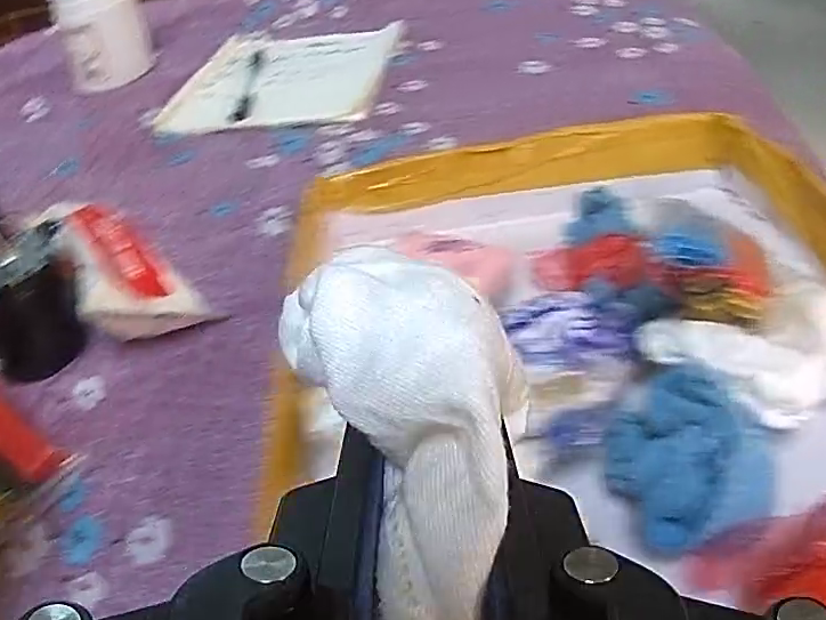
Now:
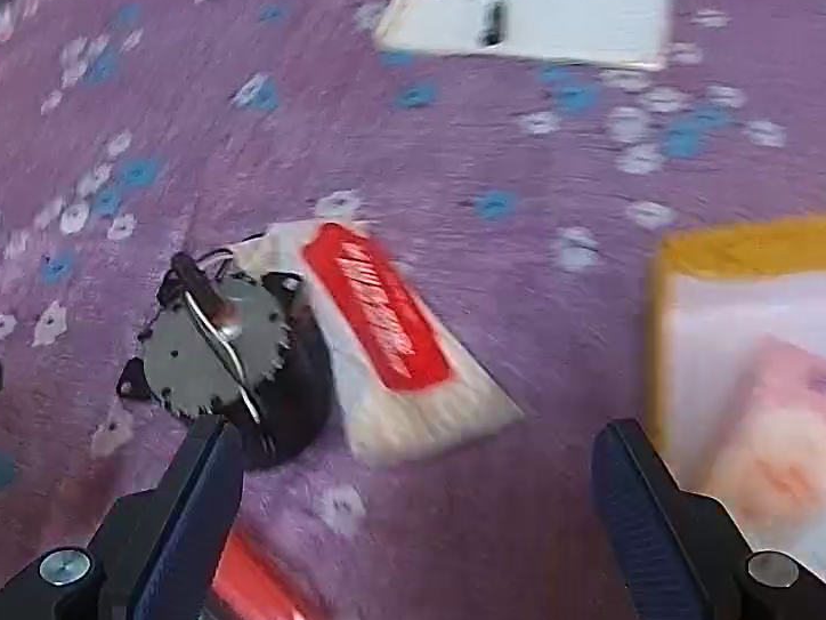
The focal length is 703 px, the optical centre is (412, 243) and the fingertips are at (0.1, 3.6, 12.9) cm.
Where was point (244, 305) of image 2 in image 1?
[22, 244]
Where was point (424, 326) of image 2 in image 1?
[154, 264]
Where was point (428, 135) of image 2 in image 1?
[183, 178]
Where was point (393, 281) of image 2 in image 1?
[134, 240]
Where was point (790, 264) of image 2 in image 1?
[424, 188]
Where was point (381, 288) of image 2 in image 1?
[124, 241]
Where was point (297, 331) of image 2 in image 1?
[60, 267]
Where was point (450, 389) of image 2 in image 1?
[166, 298]
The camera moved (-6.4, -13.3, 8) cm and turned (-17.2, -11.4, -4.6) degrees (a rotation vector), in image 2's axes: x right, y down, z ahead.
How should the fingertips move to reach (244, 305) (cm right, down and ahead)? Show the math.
Same point in image 1: (22, 244)
Lens distortion: large, but it mostly cancels out here
With the camera's turn undone = (22, 244) rotated by (17.2, 11.4, 4.6) degrees = (184, 10)
Shift in y = 10 - 305 = -295 px
Pixels from centre = 10 - 243 = -233 px
Depth = (focal length * move down - pixels from centre * move ahead) / shift = (703 * (-13.3) - (-233) * 8) / (-295) = (-9349.9 - (-1864)) / (-295) = -7485.9 / (-295) = 25.4 cm
Right of the camera = (x - centre x) * depth / focal length = (244 - 412) * 25.4 / 703 = -6.1 cm
Down from the camera = (y - centre y) * depth / focal length = (305 - 243) * 25.4 / 703 = 2.2 cm
Offset = (right, down, depth) - fingertips = (-6.1, 2.2, 25.4) - (0.1, 3.6, 12.9) = (-6.2, -1.4, 12.5) cm
If I closed now, would that point be between the fingertips? no
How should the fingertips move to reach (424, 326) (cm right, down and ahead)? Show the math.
Same point in image 1: (154, 264)
Lens distortion: small
With the camera's turn undone = (154, 264) rotated by (17.2, 11.4, 4.6) degrees = (305, 37)
Shift in y = 37 - 326 = -289 px
Pixels from centre = 37 - 243 = -206 px
Depth = (focal length * move down - pixels from centre * move ahead) / shift = (703 * (-13.3) - (-206) * 8) / (-289) = (-9349.9 - (-1648)) / (-289) = -7701.9 / (-289) = 26.7 cm
Right of the camera = (x - centre x) * depth / focal length = (424 - 412) * 26.7 / 703 = 0.5 cm
Down from the camera = (y - centre y) * depth / focal length = (326 - 243) * 26.7 / 703 = 3.2 cm
Offset = (right, down, depth) - fingertips = (0.5, 3.2, 26.7) - (0.1, 3.6, 12.9) = (0.4, -0.4, 13.8) cm
If I closed now, would that point be between the fingertips? no
